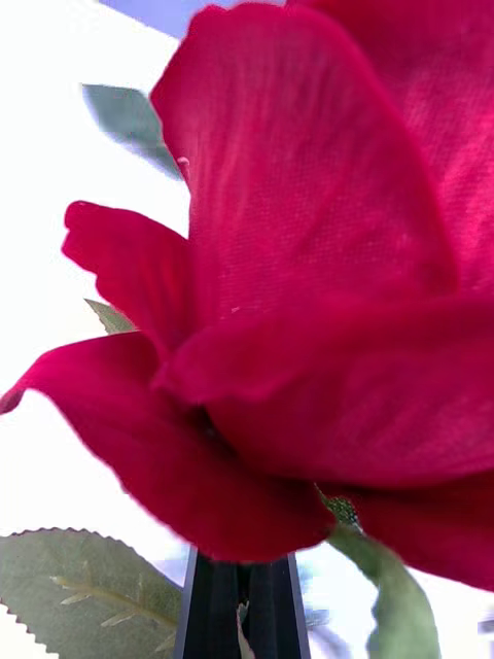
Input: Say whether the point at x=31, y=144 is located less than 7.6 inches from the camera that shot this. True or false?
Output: false
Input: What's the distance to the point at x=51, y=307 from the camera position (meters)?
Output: 0.26 meters
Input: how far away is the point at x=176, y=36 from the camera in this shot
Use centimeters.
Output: 34 centimeters
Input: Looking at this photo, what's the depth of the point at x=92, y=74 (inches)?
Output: 11 inches
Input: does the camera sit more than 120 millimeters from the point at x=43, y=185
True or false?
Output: true
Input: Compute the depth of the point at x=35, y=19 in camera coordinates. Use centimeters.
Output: 27 centimeters
